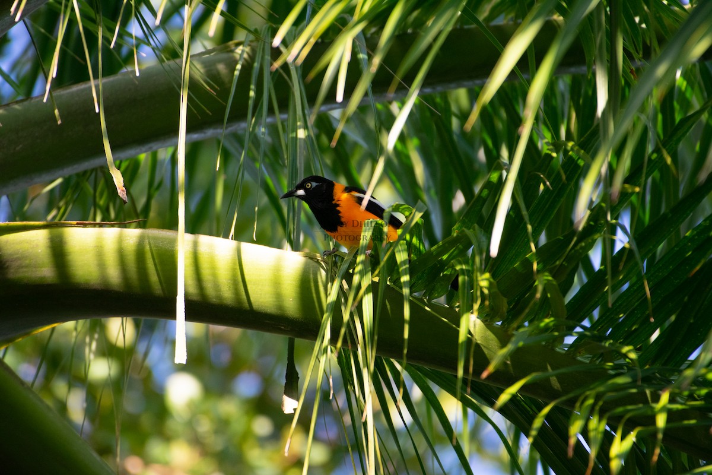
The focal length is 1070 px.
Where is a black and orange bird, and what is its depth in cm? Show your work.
Pixel: (341, 209)
Edges: (295, 186), (396, 236)
Size in the image = √((396 − 295)² + (236 − 186)²) = 113 px
Real size ≈ 13.5 cm
Depth = focal length × real size ÷ size in the image = 1070 × 13.5 ÷ 113 = 127.8 cm
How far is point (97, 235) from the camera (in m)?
0.78
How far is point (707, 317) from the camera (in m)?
0.75
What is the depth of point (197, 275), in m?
0.76
